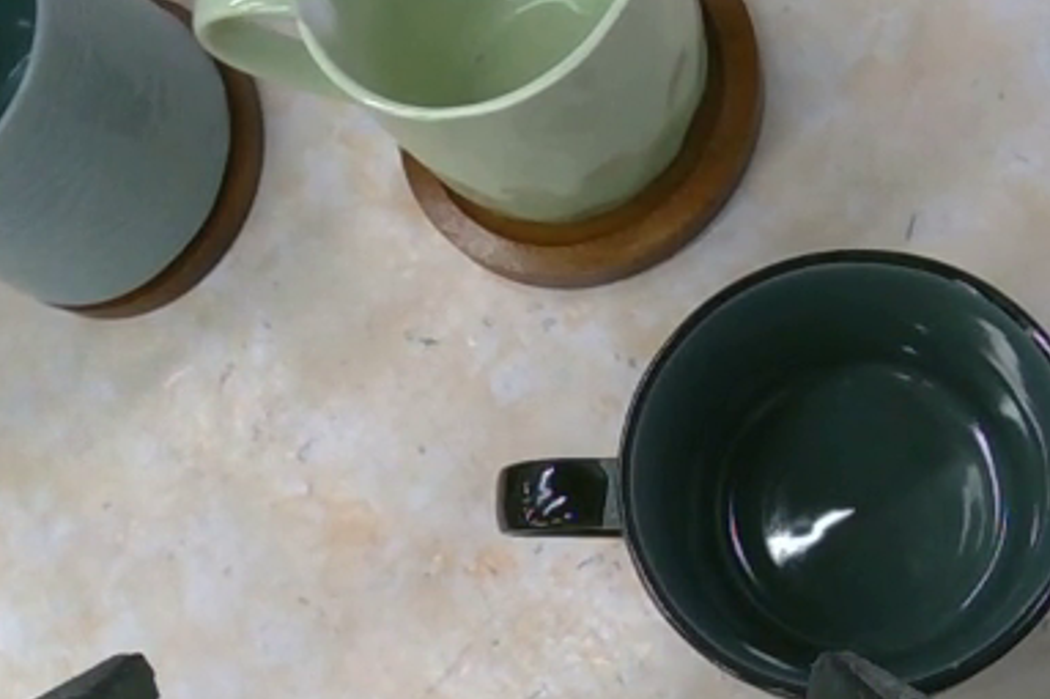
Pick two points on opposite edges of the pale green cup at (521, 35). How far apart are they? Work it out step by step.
Actual size ≈ 12.8 cm
Edges: (198, 35), (703, 35)
Size in the image = 703 − 198 = 505 px
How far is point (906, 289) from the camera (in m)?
0.240
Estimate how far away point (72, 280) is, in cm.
36.7
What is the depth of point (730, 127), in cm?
33.0
